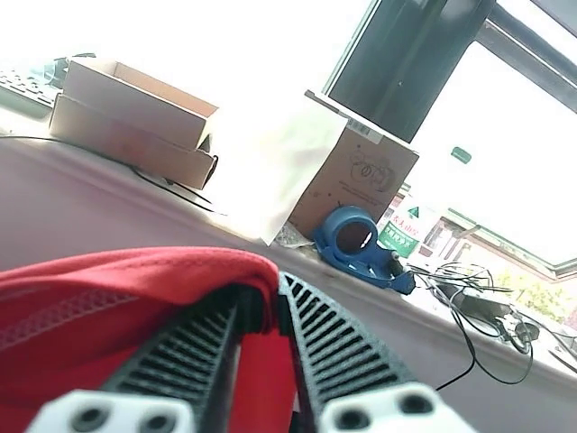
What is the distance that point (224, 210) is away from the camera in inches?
24.60

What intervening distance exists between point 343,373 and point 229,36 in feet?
2.92

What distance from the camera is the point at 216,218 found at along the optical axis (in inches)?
23.21

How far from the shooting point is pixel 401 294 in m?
0.70

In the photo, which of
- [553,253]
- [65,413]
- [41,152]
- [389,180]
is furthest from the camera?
[553,253]

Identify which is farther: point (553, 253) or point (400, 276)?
point (553, 253)

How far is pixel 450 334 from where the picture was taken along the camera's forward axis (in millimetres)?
713

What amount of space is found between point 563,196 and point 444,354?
2.138ft

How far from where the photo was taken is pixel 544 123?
1006 millimetres

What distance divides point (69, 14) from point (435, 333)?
0.93 m

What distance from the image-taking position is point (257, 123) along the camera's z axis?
758 millimetres

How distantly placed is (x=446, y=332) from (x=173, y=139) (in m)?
0.55

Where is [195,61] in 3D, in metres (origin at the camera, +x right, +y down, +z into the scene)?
(-0.192, -0.319, 0.879)

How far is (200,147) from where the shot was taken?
0.66 m

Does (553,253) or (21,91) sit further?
(553,253)

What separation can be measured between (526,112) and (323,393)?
1111mm

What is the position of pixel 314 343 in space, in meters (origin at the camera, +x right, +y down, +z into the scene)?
(0.007, 0.031, 0.097)

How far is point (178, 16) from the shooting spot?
0.85 m

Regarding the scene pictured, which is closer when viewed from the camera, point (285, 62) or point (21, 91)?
point (21, 91)

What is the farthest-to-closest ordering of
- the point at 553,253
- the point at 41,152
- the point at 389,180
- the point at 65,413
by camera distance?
the point at 553,253, the point at 389,180, the point at 41,152, the point at 65,413

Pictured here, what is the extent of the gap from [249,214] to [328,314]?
55.1 cm

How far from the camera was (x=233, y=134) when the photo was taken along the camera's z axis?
2.555 feet

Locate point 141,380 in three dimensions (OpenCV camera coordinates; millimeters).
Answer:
(-30, 35, 85)
